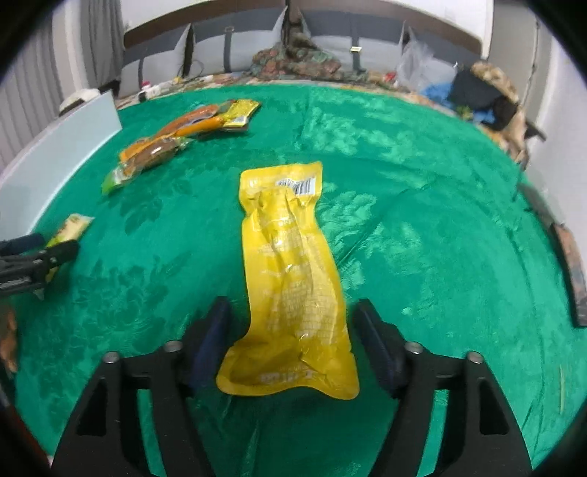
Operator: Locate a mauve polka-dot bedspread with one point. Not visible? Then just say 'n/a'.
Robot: n/a
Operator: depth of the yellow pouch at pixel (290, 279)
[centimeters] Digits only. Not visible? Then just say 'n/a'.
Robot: 11.5
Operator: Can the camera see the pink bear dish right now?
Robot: No
